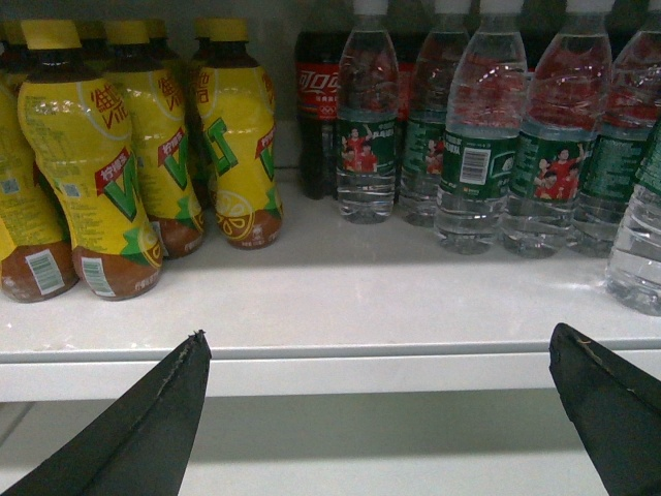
> How far would I have to move to get from point (359, 435) to point (451, 195) in a straight line?
[A] 51.2 centimetres [B] 31.8 centimetres
B
> How far would I have to move to get from point (190, 176) to point (197, 372) in a straight line?
[A] 4.5 centimetres [B] 9.0 centimetres [C] 36.2 centimetres [D] 18.0 centimetres
C
> How far would I have to move to get from point (518, 459) to point (345, 153) in a straight line?
[A] 19.5 centimetres [B] 41.0 centimetres
B
